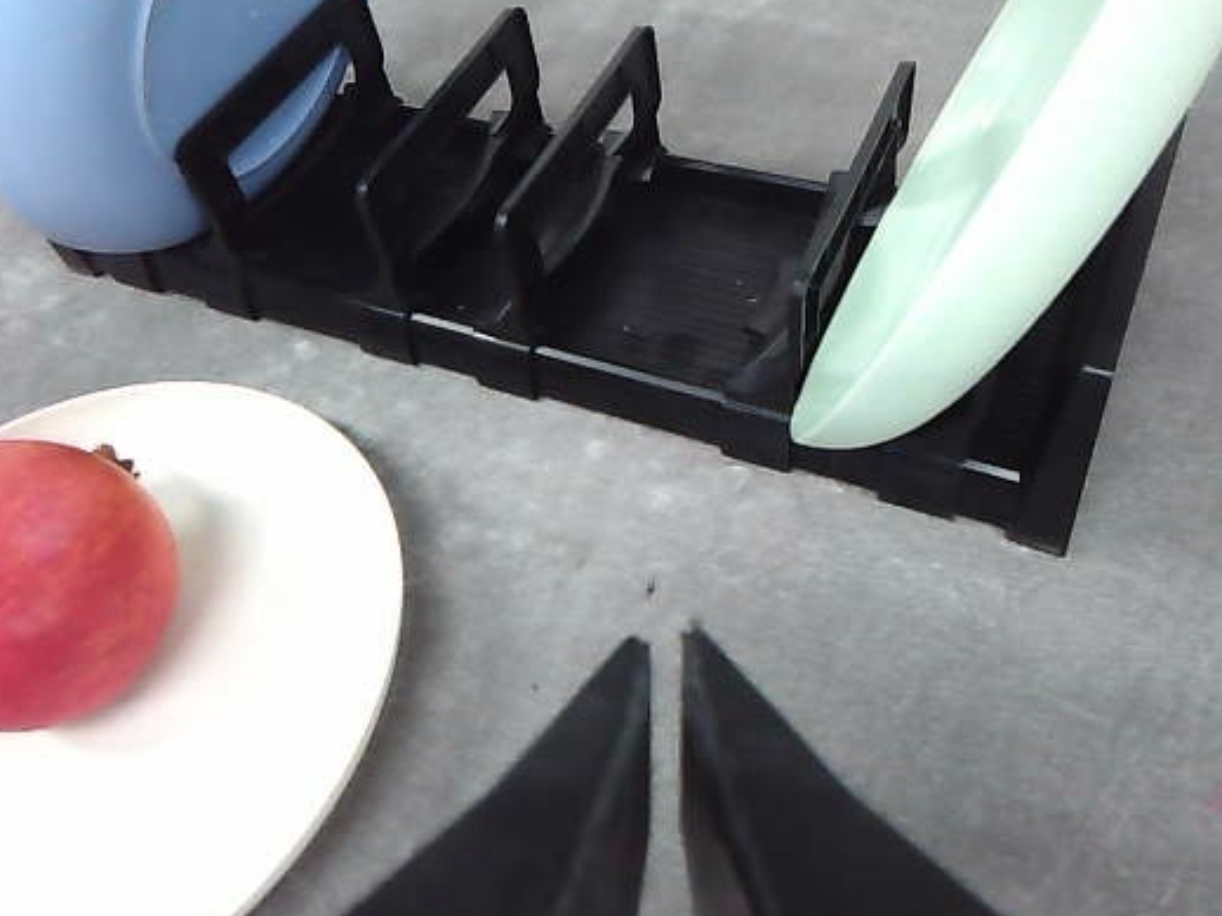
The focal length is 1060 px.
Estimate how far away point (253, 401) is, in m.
0.349
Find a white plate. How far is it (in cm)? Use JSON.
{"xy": [116, 837], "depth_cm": 28.9}
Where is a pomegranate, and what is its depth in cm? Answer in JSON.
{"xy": [34, 594], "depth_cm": 26.5}
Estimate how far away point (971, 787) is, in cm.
26.8
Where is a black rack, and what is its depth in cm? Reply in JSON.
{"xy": [573, 264], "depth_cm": 37.7}
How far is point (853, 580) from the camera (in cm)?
30.7
